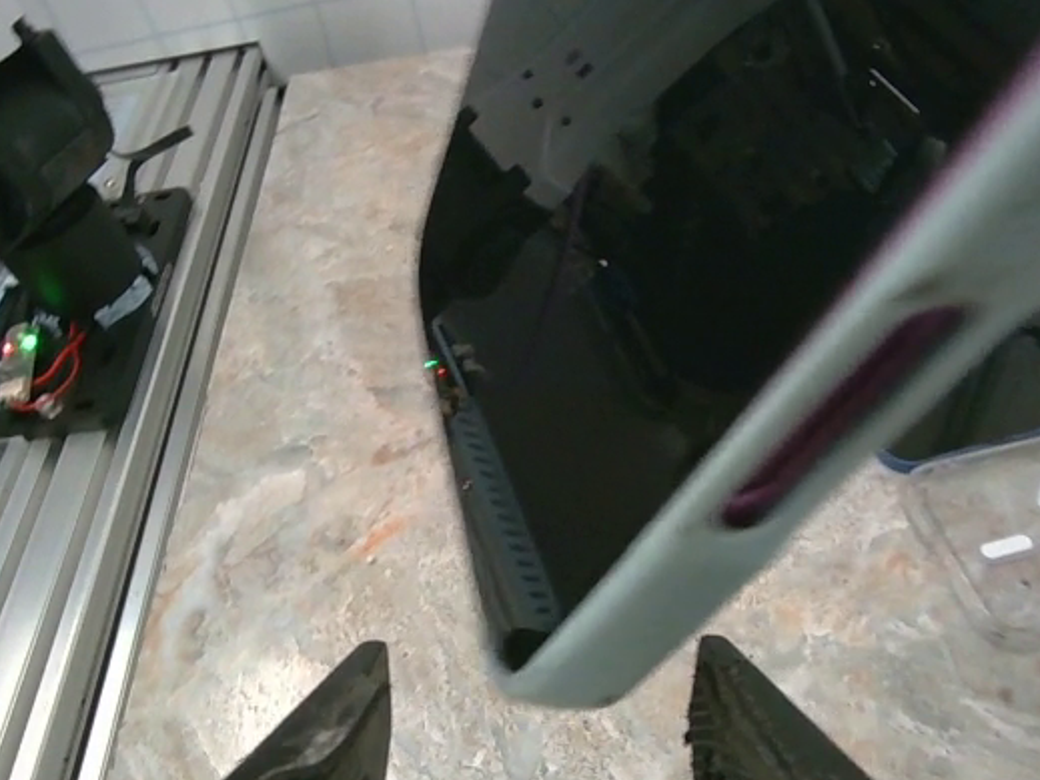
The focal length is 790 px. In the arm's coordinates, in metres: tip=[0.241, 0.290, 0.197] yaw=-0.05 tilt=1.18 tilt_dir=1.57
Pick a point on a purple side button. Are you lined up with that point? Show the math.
Purple side button: pixel (840, 402)
Going straight down, the gripper lands at: (543, 680)
Error right in the picture ≈ 0.024 m
Error up in the picture ≈ -0.008 m (measured in the arm's xy plane; from this camera angle, the point appears above the landing spot)
Picture right, in the arm's axes = (cos(yaw), sin(yaw)) = (cos(-0.05), sin(-0.05)) = (0.999, -0.050)
Picture up, in the arm's axes = (-sin(yaw), cos(yaw)) = (0.050, 0.999)
Move = error right × picture right + error up × picture up = 0.024 × (0.999, -0.050) + (-0.008) × (0.050, 0.999) = (0.024, -0.009) m
New position = tip + move = (0.241, 0.290) + (0.024, -0.009) = (0.265, 0.281) m
Length of the move = √(0.024² + (-0.009)²) = 0.026 m
Lined up (within 0.02 m)? 0.026 ≥ 0.02, so no
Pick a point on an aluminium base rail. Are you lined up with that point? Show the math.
Aluminium base rail: pixel (21, 494)
Going straight down, the gripper lands at: (543, 680)
Error right in the picture ≈ -0.275 m
Error up in the picture ≈ 0.173 m
Picture right, in the arm's axes = (cos(yaw), sin(yaw)) = (cos(-0.05), sin(-0.05)) = (0.999, -0.050)
Picture up, in the arm's axes = (-sin(yaw), cos(yaw)) = (0.050, 0.999)
Move = error right × picture right + error up × picture up = -0.275 × (0.999, -0.050) + 0.173 × (0.050, 0.999) = (-0.266, 0.187) m
New position = tip + move = (0.241, 0.290) + (-0.266, 0.187) = (-0.025, 0.477) m
Length of the move = √((-0.266)² + 0.187²) = 0.325 m
Lined up (within 0.02 m)? 0.325 ≥ 0.02, so no
